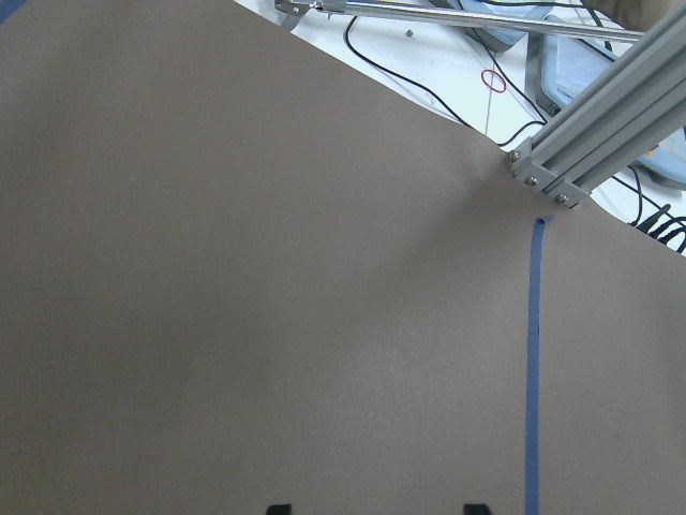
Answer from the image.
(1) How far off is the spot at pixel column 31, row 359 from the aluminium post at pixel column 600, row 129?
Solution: About 38.6 cm.
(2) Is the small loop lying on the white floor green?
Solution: No, it's red.
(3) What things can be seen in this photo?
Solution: Table, tape strip, metal frame, cables, plastic bins
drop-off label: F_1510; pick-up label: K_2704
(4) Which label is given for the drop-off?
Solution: The drop-off label is F_1510.
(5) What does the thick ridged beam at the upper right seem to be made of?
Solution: It seems to be made of aluminium.
